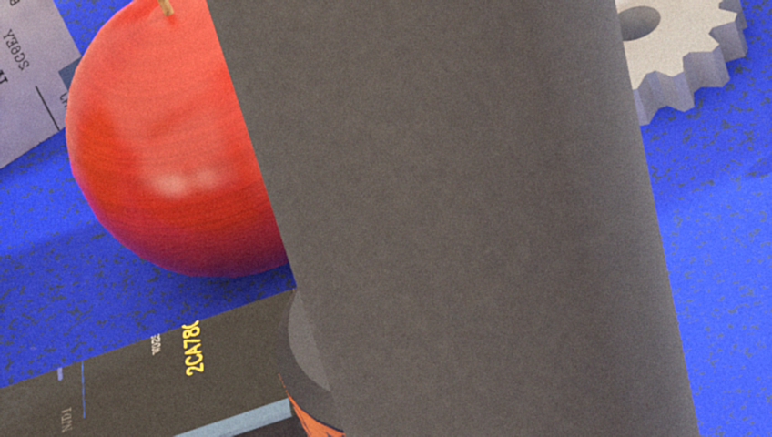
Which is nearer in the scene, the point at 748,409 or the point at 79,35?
the point at 748,409

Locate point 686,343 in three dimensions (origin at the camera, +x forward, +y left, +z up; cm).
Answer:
(61.5, -7.2, -3.0)

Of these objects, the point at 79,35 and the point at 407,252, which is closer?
the point at 407,252

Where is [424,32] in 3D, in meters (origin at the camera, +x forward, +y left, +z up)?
(0.292, -0.004, 0.021)

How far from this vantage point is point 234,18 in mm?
302

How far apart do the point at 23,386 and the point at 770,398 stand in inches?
7.15

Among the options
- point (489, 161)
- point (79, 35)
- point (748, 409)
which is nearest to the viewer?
point (489, 161)

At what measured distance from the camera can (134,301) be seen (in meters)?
0.70

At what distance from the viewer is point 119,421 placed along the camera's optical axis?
1.989 ft

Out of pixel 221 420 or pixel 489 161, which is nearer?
pixel 489 161

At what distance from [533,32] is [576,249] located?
3.4cm

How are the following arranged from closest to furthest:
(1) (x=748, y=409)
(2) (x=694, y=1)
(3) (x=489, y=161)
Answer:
(3) (x=489, y=161), (1) (x=748, y=409), (2) (x=694, y=1)

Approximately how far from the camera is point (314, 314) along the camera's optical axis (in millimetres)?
337

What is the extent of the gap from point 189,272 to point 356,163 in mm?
368

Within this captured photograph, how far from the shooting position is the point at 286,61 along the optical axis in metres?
0.30

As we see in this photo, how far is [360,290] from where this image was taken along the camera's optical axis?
1.059ft

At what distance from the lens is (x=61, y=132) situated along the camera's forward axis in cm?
77.1

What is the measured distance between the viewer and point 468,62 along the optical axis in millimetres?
297

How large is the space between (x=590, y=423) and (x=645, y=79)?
0.35 metres

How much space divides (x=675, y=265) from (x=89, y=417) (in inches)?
5.89

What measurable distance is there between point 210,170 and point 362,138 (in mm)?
339

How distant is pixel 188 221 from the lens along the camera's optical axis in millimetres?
648

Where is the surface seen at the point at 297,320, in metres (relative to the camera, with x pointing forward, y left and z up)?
(0.473, 0.016, -0.019)
